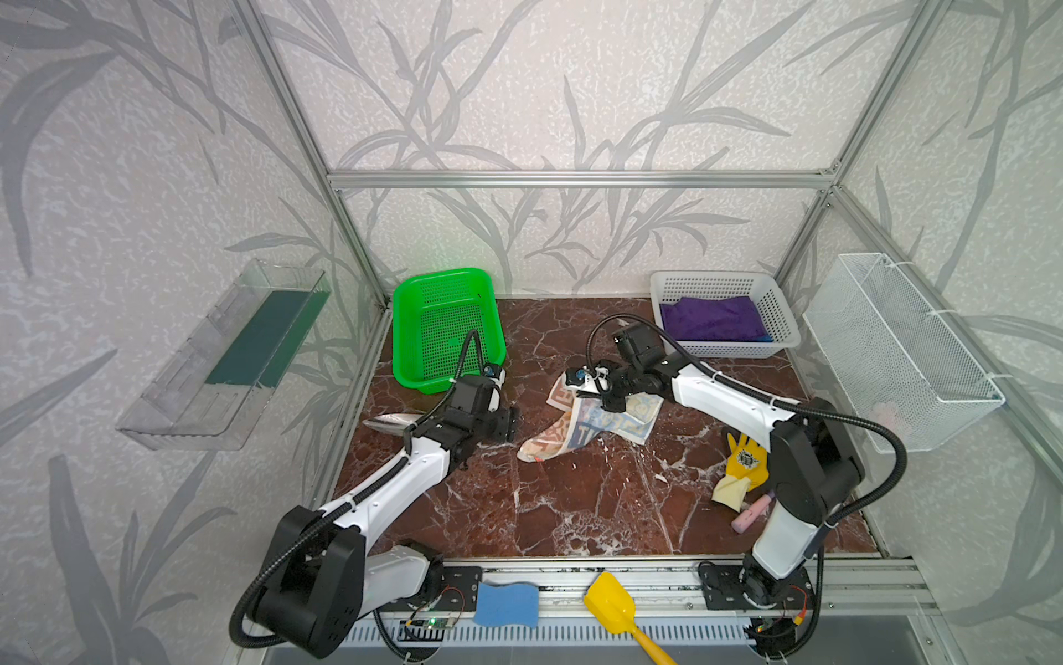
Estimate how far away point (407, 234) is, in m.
1.11
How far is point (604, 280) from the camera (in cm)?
125.0
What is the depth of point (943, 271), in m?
0.73
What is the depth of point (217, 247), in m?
0.69
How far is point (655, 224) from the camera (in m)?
1.10
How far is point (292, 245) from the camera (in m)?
0.88
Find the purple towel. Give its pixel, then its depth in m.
(733, 317), 1.152 m
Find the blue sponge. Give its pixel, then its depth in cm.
(498, 602), 71.3 cm
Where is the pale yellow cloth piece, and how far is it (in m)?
(730, 491), 0.846 m
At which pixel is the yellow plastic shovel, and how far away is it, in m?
(609, 601), 0.729 m
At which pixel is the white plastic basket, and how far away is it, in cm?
(760, 286), 117.1 cm
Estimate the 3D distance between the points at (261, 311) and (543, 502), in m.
0.67
